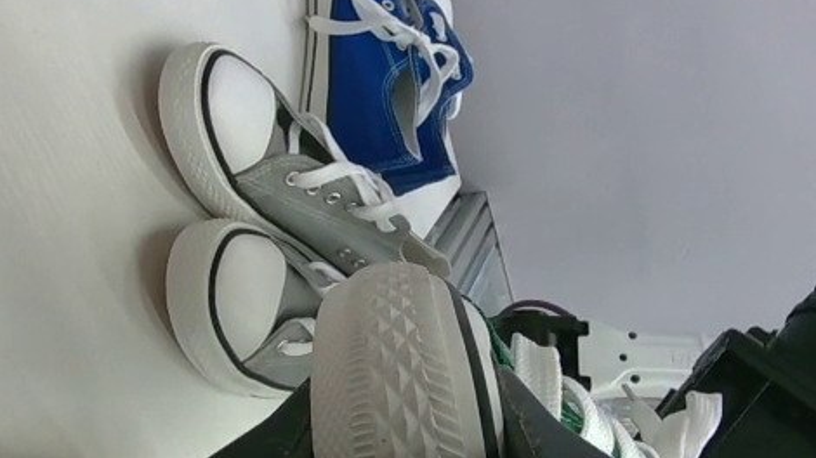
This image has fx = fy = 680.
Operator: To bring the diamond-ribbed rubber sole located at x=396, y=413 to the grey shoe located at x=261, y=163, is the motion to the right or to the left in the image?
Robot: Left.
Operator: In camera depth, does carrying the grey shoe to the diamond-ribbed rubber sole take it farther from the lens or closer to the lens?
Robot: Closer.
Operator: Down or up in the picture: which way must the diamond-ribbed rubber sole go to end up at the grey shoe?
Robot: Up.
